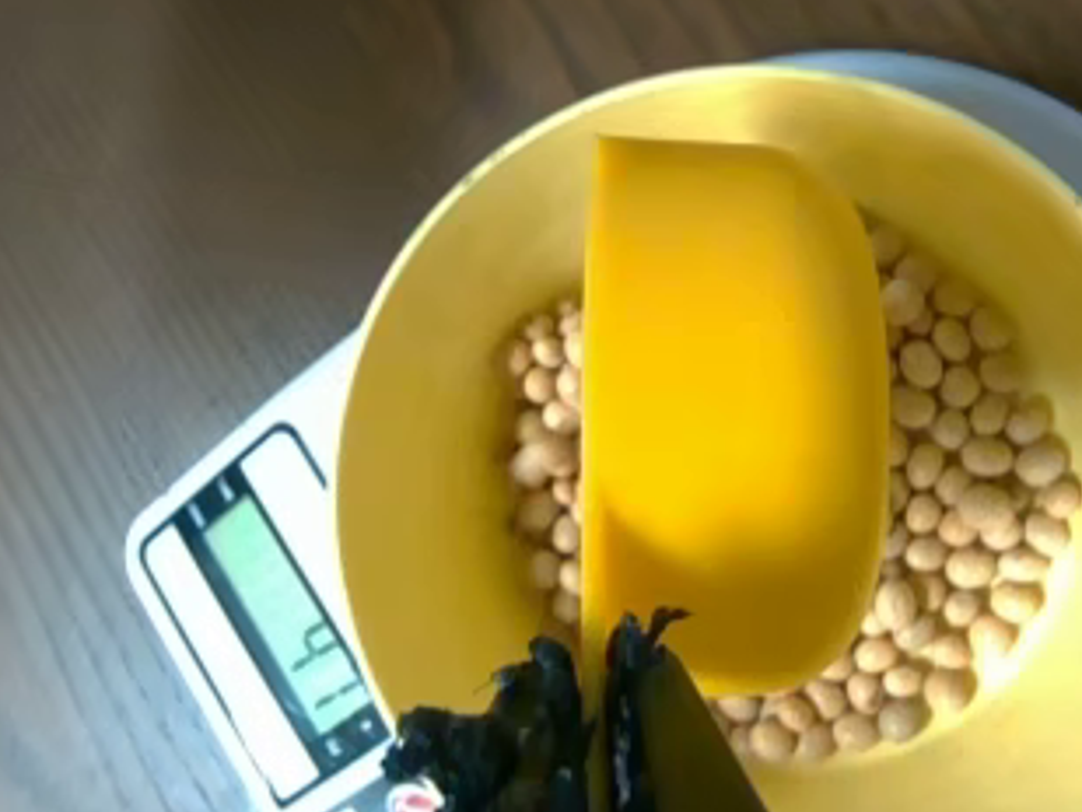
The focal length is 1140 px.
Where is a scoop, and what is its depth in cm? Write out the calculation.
Position in the image: (730, 404)
Endpoints: (735, 145), (735, 694)
Apparent size = 694 - 145 = 549 px
Real size ≈ 6.1 cm
Distance from the camera = focal length * real size / apparent size = 1140 * 6.1 / 549 = 12.7 cm
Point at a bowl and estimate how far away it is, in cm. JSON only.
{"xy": [435, 386], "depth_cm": 18.2}
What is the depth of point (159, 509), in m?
0.257
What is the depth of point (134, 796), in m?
0.277
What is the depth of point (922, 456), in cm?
17.7
